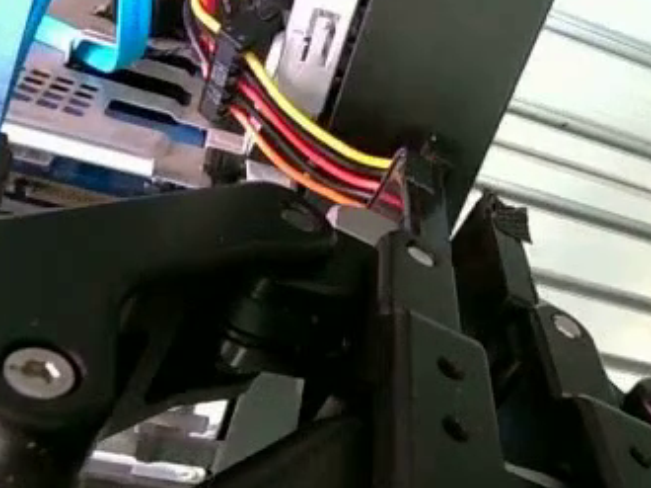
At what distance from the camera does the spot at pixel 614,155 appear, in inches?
The camera is 14.3 inches from the spot at pixel 614,155.
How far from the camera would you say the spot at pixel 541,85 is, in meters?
Depth: 0.344 meters.
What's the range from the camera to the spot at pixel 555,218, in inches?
I'd say 14.9 inches.
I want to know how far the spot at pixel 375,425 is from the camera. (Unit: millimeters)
Estimated at 86 millimeters.
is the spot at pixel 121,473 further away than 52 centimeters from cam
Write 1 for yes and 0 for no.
0
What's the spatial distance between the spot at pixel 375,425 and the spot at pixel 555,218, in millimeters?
About 313 millimeters apart.
